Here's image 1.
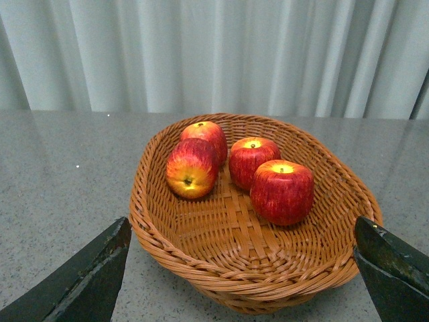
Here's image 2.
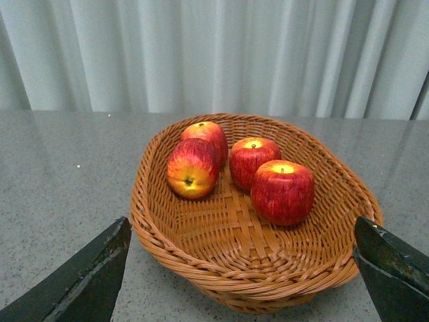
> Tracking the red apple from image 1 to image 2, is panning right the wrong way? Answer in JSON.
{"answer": "yes"}
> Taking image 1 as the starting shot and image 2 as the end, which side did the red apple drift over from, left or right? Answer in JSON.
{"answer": "right"}
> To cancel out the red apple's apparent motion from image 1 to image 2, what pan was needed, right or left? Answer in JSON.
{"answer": "left"}
